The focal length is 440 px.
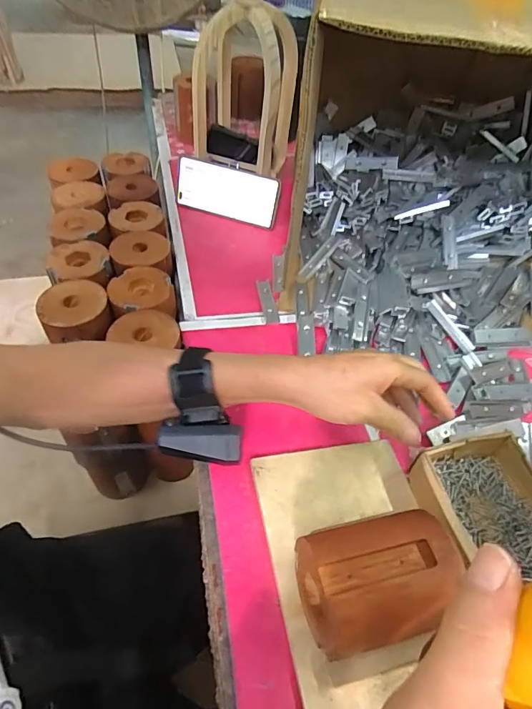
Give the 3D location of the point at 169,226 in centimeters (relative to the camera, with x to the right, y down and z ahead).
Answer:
(-14.7, -19.5, 66.5)

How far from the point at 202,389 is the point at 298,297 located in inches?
10.50

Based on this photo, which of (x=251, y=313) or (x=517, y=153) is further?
(x=517, y=153)

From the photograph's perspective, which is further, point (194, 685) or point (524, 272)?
point (524, 272)

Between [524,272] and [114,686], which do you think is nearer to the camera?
[114,686]

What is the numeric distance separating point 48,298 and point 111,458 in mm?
219

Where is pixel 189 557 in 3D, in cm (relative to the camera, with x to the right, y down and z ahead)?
(-9.3, 24.6, 52.9)

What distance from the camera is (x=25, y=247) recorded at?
1809 mm

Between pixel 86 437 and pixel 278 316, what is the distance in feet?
0.93

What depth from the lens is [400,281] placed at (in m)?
0.58

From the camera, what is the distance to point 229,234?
687 mm

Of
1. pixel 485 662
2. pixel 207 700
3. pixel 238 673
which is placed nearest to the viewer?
pixel 485 662

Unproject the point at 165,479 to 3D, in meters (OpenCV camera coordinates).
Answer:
(-0.157, 0.197, 0.685)

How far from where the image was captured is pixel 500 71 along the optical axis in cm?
59.5

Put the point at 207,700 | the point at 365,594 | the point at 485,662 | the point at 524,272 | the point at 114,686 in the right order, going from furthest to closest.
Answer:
1. the point at 524,272
2. the point at 207,700
3. the point at 114,686
4. the point at 365,594
5. the point at 485,662

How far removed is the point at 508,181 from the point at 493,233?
97 mm

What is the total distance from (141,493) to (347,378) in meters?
0.47

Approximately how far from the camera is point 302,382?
344 mm

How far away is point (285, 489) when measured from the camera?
0.41 meters

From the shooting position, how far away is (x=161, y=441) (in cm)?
35.4

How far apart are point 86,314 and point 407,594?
1.396ft

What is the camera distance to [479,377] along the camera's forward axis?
1.620 ft

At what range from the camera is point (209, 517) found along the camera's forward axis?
1.279 ft
